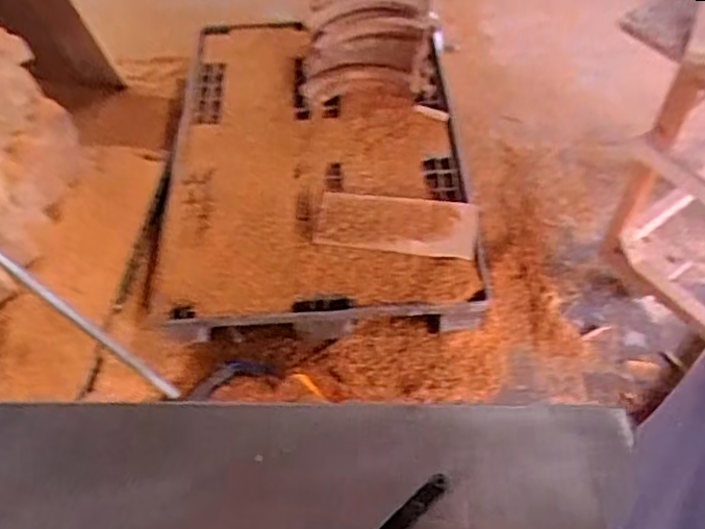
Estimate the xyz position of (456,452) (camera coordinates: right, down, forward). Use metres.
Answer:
(0.089, 0.160, 0.533)

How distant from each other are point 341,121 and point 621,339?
1003 mm

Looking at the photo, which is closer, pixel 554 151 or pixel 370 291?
pixel 370 291

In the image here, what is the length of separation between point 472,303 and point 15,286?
40.44 inches

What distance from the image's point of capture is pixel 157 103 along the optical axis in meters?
2.238

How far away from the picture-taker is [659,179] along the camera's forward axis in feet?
5.043

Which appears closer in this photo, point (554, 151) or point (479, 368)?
point (479, 368)

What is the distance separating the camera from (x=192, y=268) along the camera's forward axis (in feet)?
5.111

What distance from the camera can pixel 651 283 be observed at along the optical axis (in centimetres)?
162.2

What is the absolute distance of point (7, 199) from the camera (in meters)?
1.367

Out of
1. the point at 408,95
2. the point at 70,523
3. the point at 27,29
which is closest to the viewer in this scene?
the point at 70,523

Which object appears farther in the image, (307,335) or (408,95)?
(408,95)

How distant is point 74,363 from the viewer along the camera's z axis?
4.413 feet

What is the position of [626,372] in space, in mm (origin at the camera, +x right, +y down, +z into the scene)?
(659, 259, 1507)

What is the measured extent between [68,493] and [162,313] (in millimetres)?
1060

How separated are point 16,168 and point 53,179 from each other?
0.180 metres

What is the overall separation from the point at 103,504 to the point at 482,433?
32.5 cm

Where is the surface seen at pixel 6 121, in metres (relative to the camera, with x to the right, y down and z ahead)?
(-0.777, -0.322, 1.405)

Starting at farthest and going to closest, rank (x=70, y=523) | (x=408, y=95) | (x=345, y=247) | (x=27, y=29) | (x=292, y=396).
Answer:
1. (x=27, y=29)
2. (x=408, y=95)
3. (x=345, y=247)
4. (x=292, y=396)
5. (x=70, y=523)

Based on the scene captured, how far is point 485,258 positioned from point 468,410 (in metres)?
1.183

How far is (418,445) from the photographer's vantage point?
538mm

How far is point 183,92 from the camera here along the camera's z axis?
81.15 inches

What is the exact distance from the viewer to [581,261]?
5.635 feet
